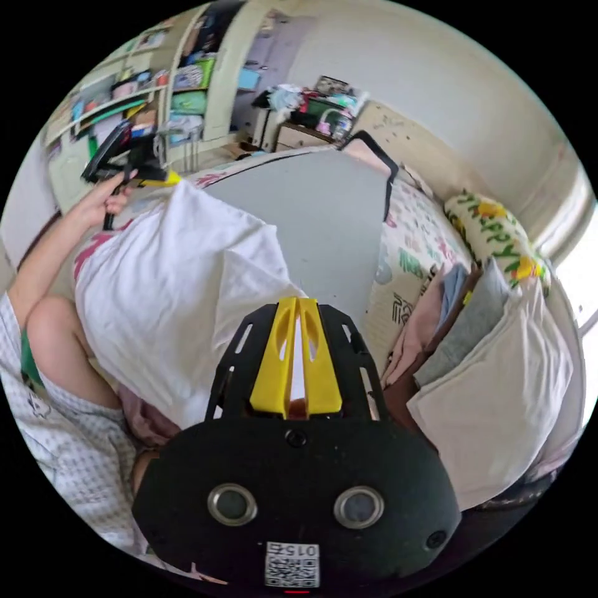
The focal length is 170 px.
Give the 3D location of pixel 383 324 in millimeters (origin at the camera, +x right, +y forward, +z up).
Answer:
(164, 317, -41)

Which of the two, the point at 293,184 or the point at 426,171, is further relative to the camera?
the point at 426,171

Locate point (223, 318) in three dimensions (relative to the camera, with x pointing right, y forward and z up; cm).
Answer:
(-9.9, 21.7, -1.9)

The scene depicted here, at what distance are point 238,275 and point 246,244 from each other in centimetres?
7.2

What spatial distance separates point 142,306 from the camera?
0.188 metres

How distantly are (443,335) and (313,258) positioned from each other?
11.19 inches

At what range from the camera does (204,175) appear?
40.0 centimetres

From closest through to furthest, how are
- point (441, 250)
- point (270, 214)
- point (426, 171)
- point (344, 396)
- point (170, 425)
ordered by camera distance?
point (344, 396) → point (170, 425) → point (270, 214) → point (441, 250) → point (426, 171)

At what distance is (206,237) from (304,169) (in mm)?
520

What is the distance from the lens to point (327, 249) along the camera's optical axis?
0.347 meters

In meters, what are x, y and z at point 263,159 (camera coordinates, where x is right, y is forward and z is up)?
(-0.149, 0.576, 0.596)

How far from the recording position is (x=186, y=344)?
0.625 ft

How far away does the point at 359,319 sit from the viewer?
0.292 metres

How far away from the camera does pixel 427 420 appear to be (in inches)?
6.88

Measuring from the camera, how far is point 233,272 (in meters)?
0.247

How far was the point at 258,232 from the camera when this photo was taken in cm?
30.5

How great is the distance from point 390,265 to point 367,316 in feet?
0.647

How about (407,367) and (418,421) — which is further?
(407,367)

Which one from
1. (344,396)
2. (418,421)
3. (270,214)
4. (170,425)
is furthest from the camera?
(270,214)

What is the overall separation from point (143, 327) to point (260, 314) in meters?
0.201

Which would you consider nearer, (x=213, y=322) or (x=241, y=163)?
(x=213, y=322)

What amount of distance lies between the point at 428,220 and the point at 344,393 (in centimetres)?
120.2

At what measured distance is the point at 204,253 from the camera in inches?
10.13
